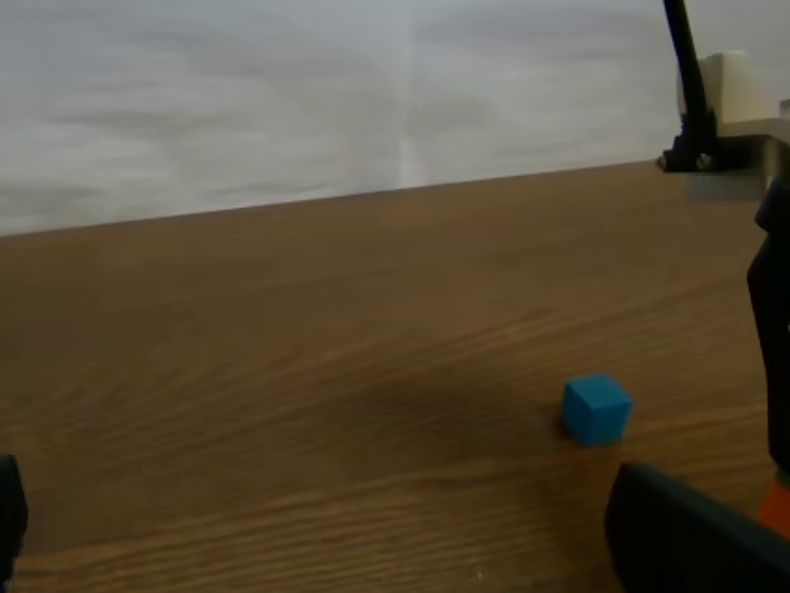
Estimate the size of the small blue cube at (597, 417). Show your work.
Actual span ~ 3.9 cm
Edges: (597, 375), (597, 444)
Span in the image = 444 - 375 = 69 px
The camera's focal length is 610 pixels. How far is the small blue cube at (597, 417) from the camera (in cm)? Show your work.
Depth = focal length * actual span / span in the image = 610 * 3.9 / 69 = 34.5 cm
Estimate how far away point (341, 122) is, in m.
0.63
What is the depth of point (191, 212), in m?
0.64
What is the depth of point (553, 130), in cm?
68.6
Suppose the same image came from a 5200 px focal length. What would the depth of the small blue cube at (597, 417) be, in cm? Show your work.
Depth = focal length * actual span / span in the image = 5200 * 3.9 / 69 = 293.9 cm
